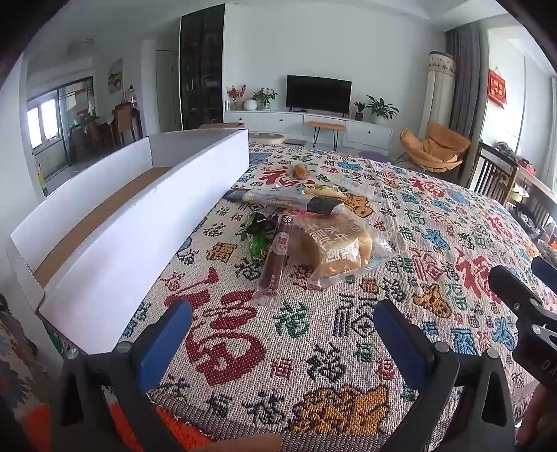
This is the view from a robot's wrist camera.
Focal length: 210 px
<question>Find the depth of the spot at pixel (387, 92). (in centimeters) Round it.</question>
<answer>approx. 207 centimeters</answer>
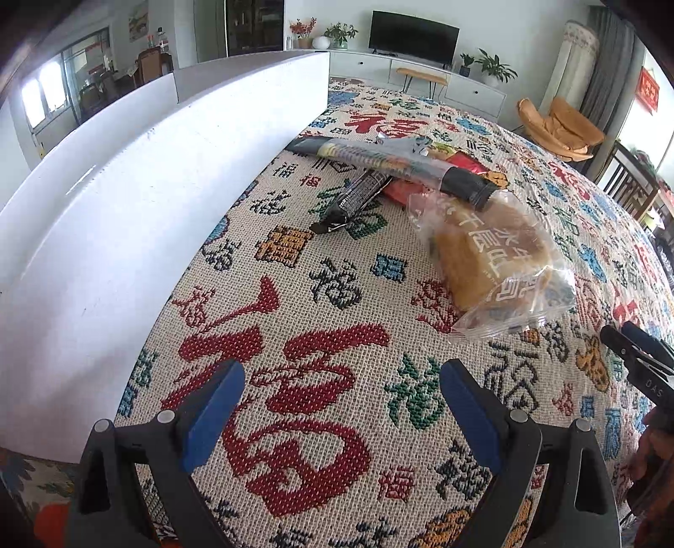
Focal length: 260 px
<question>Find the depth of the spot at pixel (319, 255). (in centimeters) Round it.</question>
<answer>approx. 17 centimeters</answer>
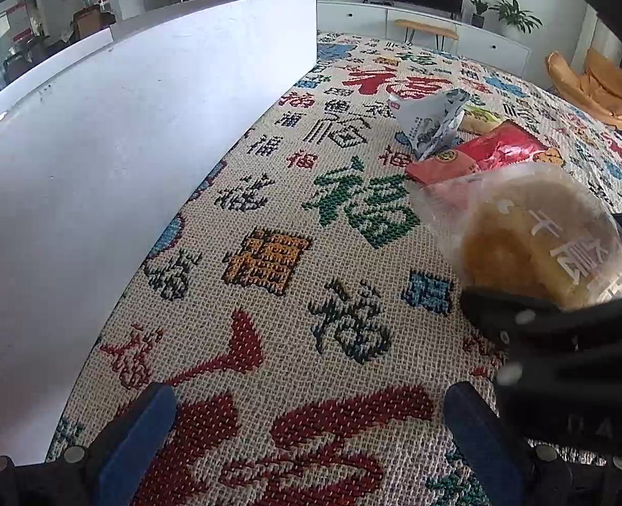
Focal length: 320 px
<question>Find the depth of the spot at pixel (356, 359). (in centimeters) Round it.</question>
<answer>approx. 11 centimeters</answer>
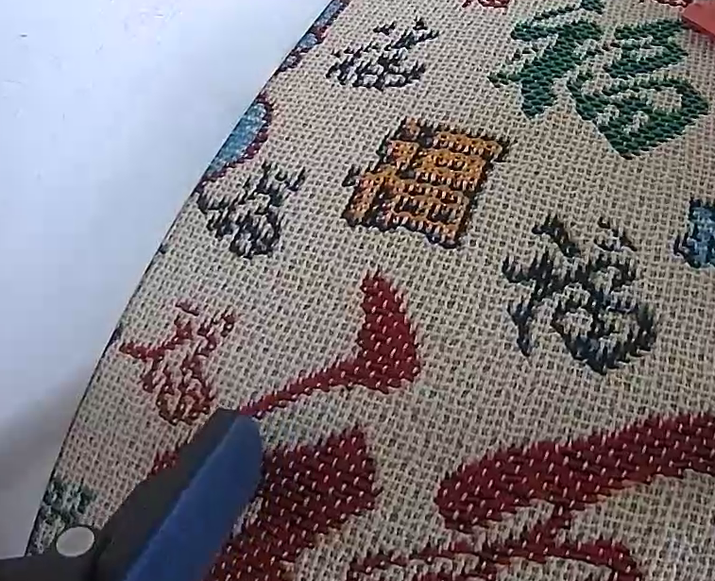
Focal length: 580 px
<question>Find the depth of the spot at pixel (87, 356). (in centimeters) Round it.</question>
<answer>approx. 13 centimeters</answer>
